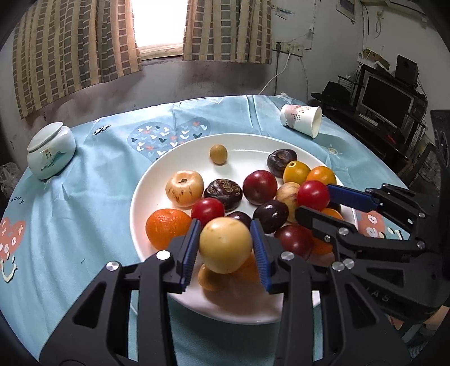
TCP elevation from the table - 1.8 in
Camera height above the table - 6.4 in
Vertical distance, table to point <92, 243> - 0.0 in
